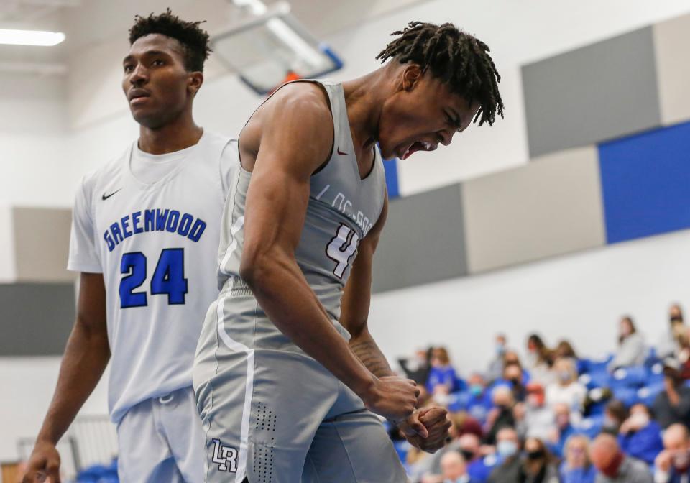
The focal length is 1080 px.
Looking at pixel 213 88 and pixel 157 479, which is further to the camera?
pixel 213 88

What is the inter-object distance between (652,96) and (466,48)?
36.0ft

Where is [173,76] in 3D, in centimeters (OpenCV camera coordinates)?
(-56, -54, 350)

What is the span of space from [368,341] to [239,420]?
702 mm

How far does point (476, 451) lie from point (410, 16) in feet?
23.0

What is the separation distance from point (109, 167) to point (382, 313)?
39.8 feet

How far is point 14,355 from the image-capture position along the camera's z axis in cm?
1864

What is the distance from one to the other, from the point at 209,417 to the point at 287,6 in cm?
1191

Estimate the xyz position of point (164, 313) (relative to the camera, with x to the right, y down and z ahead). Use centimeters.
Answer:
(-56, 22, 330)

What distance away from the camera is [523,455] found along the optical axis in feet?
33.0

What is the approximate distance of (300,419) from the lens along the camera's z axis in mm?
2518

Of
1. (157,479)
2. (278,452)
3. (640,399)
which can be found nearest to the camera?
(278,452)

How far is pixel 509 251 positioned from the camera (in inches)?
560

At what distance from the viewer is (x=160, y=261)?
3320mm

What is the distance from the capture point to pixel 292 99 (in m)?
2.54

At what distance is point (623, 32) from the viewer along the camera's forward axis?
13250 mm

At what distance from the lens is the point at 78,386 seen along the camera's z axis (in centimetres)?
353

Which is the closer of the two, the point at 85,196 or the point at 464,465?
the point at 85,196

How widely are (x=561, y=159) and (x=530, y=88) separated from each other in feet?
3.52

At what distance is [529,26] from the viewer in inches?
559

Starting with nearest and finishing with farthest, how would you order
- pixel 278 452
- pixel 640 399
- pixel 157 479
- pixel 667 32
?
1. pixel 278 452
2. pixel 157 479
3. pixel 640 399
4. pixel 667 32

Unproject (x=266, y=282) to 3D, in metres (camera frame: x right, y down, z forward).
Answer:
(-0.18, 0.09, 2.41)

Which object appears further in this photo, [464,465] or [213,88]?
[213,88]
